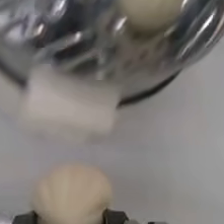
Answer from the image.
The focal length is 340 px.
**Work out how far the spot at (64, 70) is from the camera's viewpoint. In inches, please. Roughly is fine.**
About 14in.

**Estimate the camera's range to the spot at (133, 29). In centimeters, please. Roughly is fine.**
The camera is 41cm from the spot at (133, 29).

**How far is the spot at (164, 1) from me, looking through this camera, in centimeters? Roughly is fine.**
Depth: 39cm.

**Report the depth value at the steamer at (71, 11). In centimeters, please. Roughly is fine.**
It's 39cm away.

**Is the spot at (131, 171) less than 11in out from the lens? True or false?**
false

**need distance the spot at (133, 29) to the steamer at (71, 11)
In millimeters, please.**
It's about 75mm.

